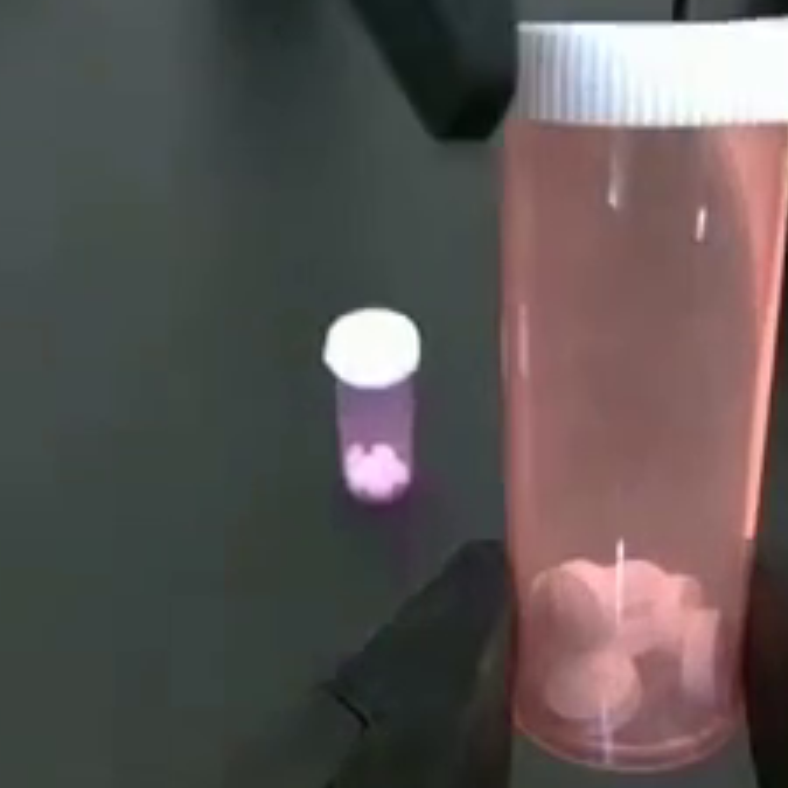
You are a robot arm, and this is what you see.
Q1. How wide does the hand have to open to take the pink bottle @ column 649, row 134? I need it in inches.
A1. 0.8 inches

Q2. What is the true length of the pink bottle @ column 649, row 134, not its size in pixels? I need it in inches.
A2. 2.4 inches

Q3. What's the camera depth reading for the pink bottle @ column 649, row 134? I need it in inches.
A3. 3.3 inches

